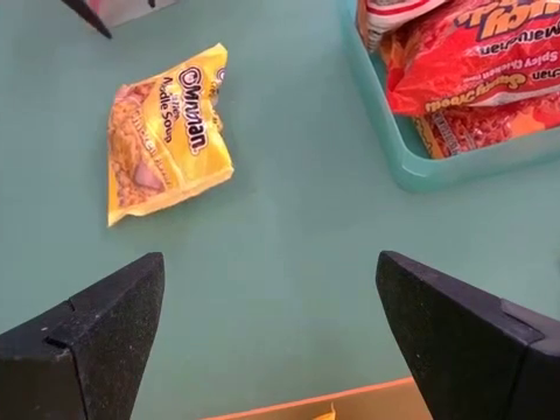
How far into the scene is the spot at pixel column 35, row 226, counting from the camera in cm? 33.3 centimeters
Determine whether the spot at pixel column 393, row 285 is positioned farther from the camera than the spot at pixel column 83, row 163. nope
Checking: how far is the spot at pixel column 341, row 140 from my camera right now in cm? 32.7 centimeters
Please report the distance between the lens and the spot at pixel column 296, row 44. Use cm. 37.3 centimeters
